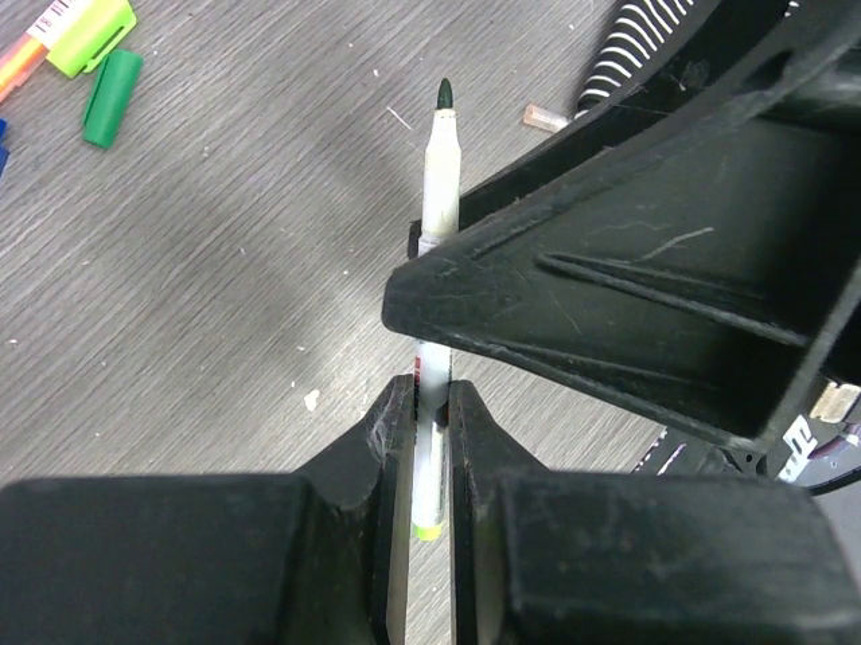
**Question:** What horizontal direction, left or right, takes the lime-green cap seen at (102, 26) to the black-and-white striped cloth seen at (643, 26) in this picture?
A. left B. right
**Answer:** B

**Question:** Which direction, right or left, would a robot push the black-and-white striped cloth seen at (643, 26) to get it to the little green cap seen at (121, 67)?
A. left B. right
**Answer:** A

